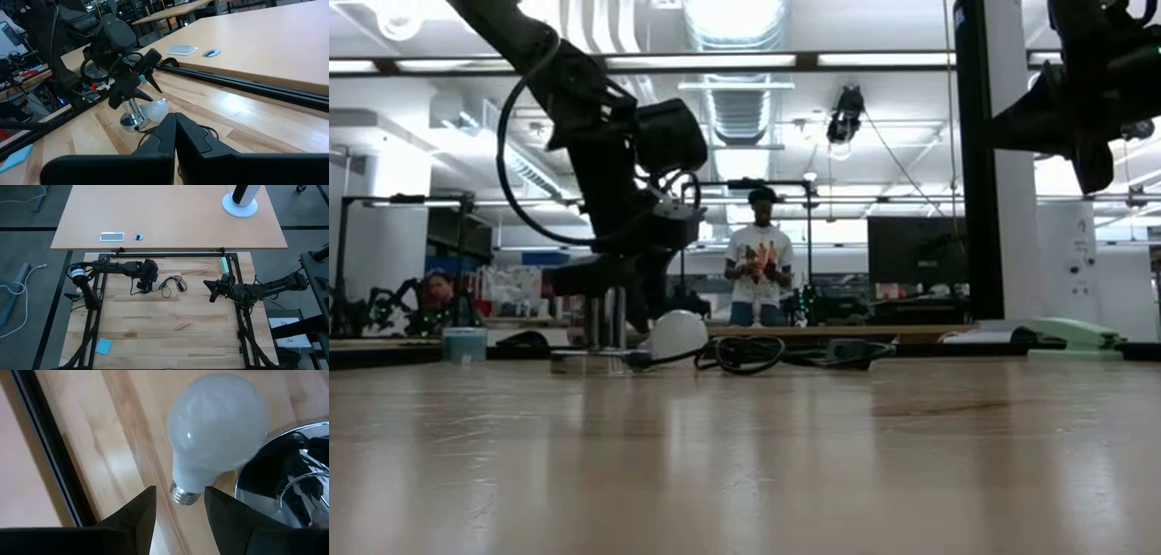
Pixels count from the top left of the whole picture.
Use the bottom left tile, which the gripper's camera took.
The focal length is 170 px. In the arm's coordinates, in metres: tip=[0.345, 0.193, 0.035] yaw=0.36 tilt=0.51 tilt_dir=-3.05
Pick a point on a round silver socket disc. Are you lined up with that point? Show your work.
Round silver socket disc: at (288, 487)
Where the gripper would land: (187, 487)
Offset right in the image ≈ 0.062 m
Offset up in the image ≈ 0.002 m
Image right, in the arm's axes = (cos(yaw), sin(yaw)) = (cos(0.36), sin(0.36)) = (0.936, 0.352)
Image up, in the arm's axes = (-sin(yaw), cos(yaw)) = (-0.352, 0.936)
Move = offset right × image right + offset up × image up = 0.062 × (0.936, 0.352) + 0.002 × (-0.352, 0.936) = (0.057, 0.024) m
Target = tip + move = (0.345, 0.193) + (0.057, 0.024) = (0.402, 0.217) m
Distance to move = √(0.057² + 0.024²) = 0.062 m
Lined up (within 0.02 m)? 0.062 ≥ 0.02, so no
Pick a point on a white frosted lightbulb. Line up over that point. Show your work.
White frosted lightbulb: at (216, 431)
Where the gripper would land: (187, 487)
Offset right in the image ≈ 0.021 m
Offset up in the image ≈ 0.040 m
Image right, in the arm's axes = (cos(yaw), sin(yaw)) = (cos(0.36), sin(0.36)) = (0.936, 0.352)
Image up, in the arm's axes = (-sin(yaw), cos(yaw)) = (-0.352, 0.936)
Move = offset right × image right + offset up × image up = 0.021 × (0.936, 0.352) + 0.040 × (-0.352, 0.936) = (0.006, 0.045) m
Target = tip + move = (0.345, 0.193) + (0.006, 0.045) = (0.351, 0.238) m
Distance to move = √(0.006² + 0.045²) = 0.045 m
Lined up to begin with (within 0.02 m)? 0.045 ≥ 0.02, so no
